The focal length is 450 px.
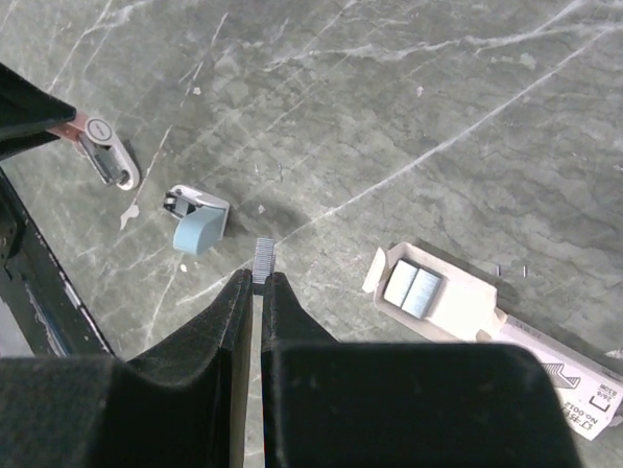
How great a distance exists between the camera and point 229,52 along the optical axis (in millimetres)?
329

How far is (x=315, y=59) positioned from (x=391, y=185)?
0.10m

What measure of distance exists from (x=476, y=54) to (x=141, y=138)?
0.911ft

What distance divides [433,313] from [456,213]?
0.06 meters

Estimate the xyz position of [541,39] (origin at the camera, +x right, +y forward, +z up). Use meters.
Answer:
(0.111, 0.225, 0.095)

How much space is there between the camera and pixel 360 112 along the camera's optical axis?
0.28 m

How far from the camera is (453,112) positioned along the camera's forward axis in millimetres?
249

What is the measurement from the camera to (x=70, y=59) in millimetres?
439

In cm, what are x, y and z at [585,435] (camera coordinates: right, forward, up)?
(12.1, 21.0, -8.9)

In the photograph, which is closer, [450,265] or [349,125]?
[450,265]

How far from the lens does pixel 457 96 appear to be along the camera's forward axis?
0.25 meters

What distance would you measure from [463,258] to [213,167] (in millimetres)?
193

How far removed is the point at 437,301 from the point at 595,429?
8.9 cm

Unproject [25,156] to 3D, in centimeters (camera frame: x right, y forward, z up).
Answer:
(-33.3, 49.9, 9.0)

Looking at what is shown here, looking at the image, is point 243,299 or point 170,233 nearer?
point 243,299

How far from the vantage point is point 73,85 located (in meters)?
0.44

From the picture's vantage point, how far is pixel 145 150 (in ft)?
1.26

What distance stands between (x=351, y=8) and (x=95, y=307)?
1.177ft

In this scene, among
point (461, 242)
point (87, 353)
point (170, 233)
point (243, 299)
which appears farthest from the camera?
point (87, 353)

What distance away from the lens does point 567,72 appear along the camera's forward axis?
22.1 cm

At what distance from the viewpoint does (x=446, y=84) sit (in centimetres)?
25.0

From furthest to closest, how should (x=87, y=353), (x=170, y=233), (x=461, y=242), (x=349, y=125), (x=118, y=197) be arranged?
(x=87, y=353)
(x=118, y=197)
(x=170, y=233)
(x=349, y=125)
(x=461, y=242)

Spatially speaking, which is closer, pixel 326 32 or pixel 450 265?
pixel 450 265
